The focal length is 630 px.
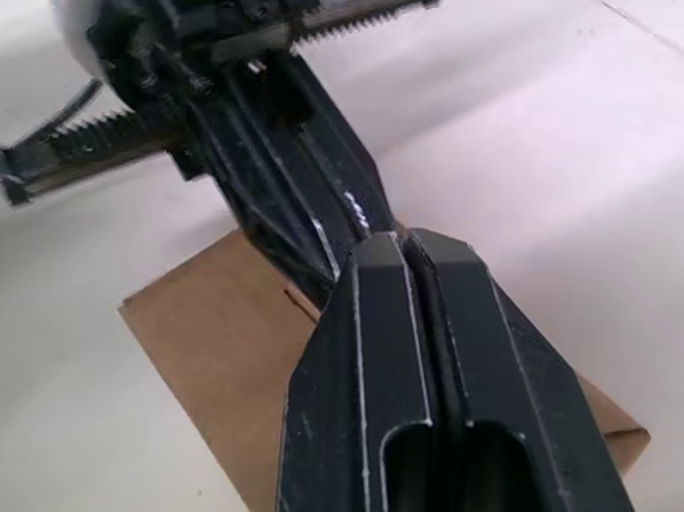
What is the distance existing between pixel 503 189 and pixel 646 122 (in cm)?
7.0

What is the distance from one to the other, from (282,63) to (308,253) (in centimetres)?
4.6

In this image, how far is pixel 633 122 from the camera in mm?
253

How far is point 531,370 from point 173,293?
95 millimetres

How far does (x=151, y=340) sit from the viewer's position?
0.140 meters

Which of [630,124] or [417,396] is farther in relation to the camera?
[630,124]

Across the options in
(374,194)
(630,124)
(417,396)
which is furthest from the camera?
(630,124)

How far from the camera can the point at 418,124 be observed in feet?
0.868

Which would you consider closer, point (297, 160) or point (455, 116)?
point (297, 160)

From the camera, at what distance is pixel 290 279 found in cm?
13.2

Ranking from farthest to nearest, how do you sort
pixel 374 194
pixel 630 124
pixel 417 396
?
pixel 630 124, pixel 374 194, pixel 417 396

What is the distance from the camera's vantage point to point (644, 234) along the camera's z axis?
0.219 m

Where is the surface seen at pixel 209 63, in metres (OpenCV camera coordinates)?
(-0.029, -0.042, 0.134)

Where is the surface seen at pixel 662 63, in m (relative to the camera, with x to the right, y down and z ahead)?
(0.141, -0.086, 0.272)

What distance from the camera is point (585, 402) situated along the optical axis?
0.065 meters

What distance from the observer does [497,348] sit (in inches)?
2.68

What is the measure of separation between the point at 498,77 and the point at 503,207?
0.076 metres

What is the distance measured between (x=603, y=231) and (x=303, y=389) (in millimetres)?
182

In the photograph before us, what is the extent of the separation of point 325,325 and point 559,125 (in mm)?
212

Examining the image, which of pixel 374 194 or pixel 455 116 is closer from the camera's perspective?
pixel 374 194

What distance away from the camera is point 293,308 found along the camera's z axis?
135 millimetres

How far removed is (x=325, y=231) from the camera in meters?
0.121

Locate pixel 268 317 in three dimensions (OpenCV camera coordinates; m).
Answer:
(-0.017, 0.013, 0.136)
